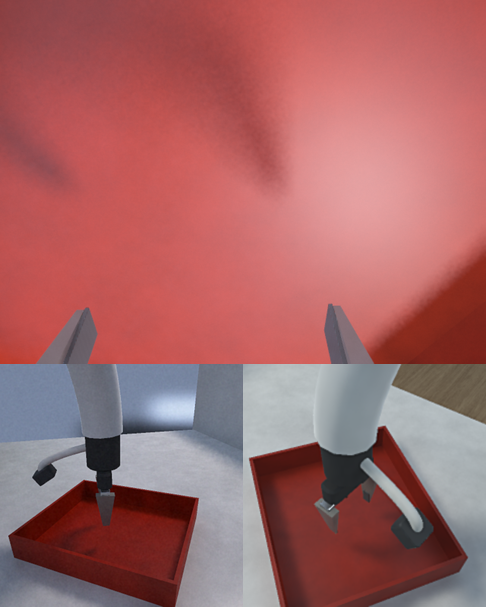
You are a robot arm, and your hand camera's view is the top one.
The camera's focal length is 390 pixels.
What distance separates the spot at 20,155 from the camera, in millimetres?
141
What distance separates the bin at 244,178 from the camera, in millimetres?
146
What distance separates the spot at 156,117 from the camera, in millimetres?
133
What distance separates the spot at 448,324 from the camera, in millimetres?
190
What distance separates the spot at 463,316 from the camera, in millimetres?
187
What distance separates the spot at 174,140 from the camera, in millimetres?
138
